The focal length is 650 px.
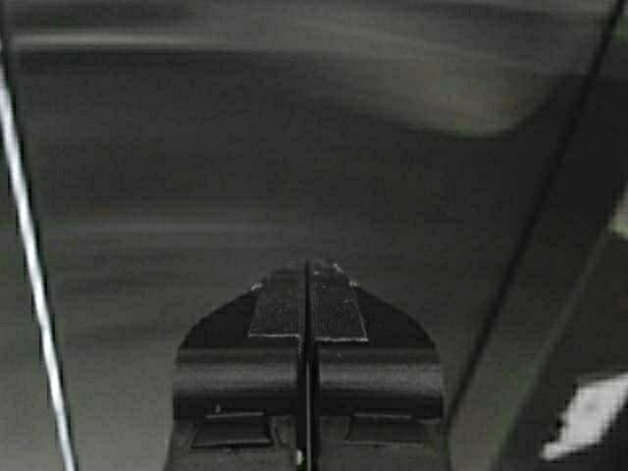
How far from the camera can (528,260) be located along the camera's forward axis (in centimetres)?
56.3

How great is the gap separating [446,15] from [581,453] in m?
0.579

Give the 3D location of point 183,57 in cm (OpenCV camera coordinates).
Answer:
(-7.1, -10.6, 35.1)

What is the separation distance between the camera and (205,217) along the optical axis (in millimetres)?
429

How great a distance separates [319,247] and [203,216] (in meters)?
0.098

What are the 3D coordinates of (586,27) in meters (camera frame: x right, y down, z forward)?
(0.183, -0.153, 0.443)

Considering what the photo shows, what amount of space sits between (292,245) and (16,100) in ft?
0.699

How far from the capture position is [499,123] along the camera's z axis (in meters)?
0.472

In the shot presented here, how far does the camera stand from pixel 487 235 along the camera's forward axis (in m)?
0.549

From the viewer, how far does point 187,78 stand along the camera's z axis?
1.186ft

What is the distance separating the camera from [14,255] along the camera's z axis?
1.283ft

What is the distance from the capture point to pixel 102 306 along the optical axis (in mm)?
447

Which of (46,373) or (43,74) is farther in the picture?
(46,373)

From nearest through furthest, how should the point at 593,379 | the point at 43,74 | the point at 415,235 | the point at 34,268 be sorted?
the point at 43,74, the point at 34,268, the point at 415,235, the point at 593,379

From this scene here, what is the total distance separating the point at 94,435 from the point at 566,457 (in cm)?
52.8

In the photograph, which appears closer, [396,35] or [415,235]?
[396,35]

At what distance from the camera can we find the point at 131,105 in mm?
359

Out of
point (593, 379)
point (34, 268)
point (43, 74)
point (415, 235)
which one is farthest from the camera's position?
point (593, 379)

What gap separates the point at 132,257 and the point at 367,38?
0.666 feet

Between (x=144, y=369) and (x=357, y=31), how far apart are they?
0.970 feet

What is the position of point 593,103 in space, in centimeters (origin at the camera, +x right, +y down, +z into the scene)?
(20.0, -10.9, 47.1)

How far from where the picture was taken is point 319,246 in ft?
1.597

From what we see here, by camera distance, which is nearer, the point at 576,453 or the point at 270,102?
the point at 270,102
